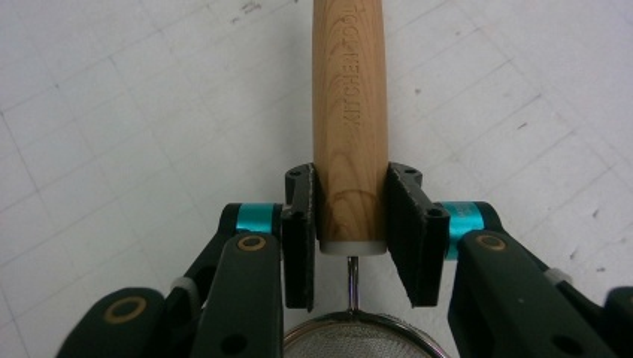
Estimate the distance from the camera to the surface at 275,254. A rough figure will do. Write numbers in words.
six centimetres
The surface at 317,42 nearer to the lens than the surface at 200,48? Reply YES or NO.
YES
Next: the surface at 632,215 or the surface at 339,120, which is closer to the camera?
the surface at 339,120
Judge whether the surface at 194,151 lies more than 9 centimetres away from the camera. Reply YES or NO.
YES
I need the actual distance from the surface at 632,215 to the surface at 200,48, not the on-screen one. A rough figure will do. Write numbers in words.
nineteen centimetres
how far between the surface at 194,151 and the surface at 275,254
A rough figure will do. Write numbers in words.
nine centimetres
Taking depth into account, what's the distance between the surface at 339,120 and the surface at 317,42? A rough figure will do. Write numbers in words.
three centimetres
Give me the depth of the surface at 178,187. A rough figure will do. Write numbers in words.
thirteen centimetres
